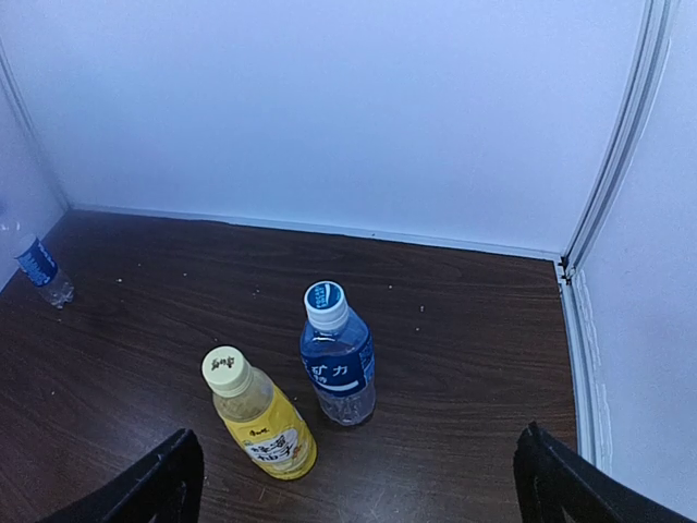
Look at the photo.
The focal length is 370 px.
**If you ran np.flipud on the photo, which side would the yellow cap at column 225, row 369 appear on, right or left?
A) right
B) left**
B) left

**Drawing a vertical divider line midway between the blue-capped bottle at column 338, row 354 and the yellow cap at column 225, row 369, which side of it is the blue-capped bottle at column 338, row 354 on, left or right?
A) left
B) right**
B) right

